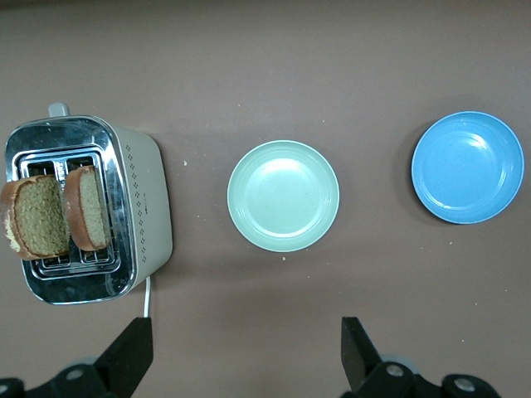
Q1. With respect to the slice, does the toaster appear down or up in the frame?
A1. Up.

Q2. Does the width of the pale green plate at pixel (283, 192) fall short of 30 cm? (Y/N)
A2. Y.

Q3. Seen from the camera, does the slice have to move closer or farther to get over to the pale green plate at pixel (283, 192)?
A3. Farther.

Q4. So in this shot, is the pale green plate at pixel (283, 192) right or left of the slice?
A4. Right.

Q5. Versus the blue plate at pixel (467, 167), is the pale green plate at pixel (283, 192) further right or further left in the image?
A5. Left.

